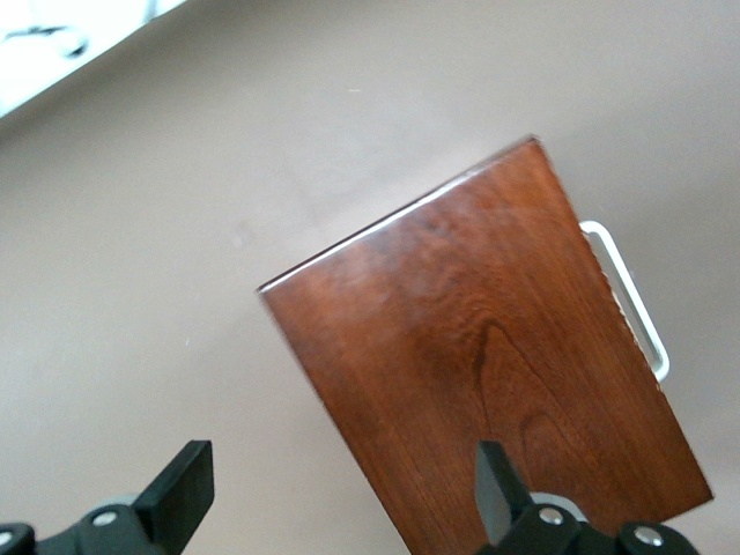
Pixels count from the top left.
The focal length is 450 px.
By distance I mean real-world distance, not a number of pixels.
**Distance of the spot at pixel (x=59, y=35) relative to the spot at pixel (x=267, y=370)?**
0.486 m

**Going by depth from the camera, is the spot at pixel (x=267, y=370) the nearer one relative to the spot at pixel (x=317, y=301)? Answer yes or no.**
No

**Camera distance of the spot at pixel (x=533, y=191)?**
0.347 m

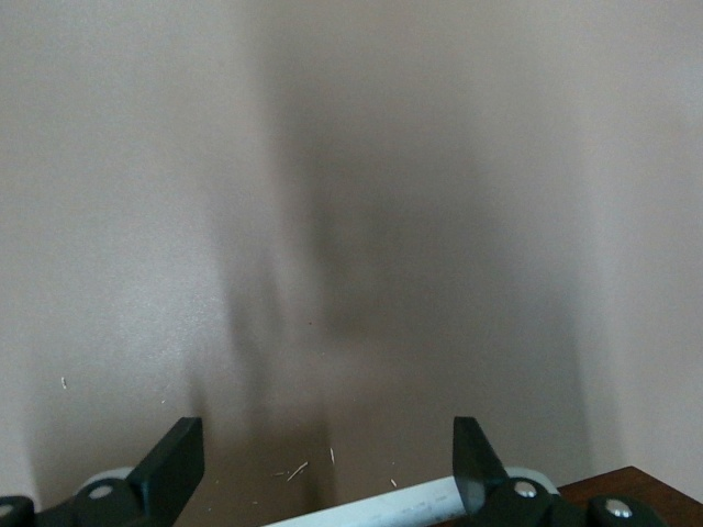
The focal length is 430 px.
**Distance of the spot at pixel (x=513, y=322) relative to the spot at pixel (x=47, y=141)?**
0.315 m

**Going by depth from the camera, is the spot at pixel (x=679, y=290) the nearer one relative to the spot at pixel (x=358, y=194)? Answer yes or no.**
No

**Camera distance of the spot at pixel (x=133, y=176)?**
0.251 m

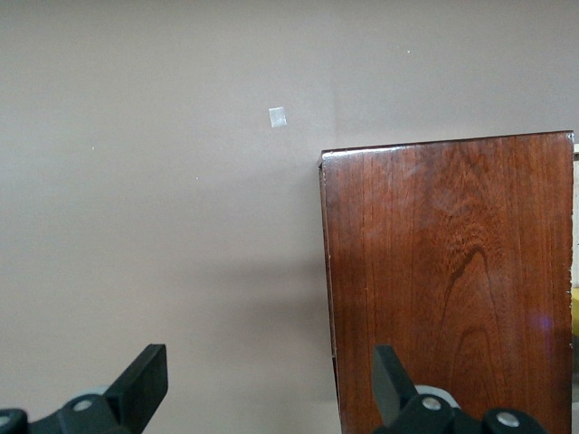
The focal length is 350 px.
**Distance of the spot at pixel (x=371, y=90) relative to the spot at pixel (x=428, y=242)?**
0.294 m

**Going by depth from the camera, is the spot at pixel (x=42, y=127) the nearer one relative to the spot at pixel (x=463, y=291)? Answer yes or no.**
No

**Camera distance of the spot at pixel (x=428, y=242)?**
0.369 m

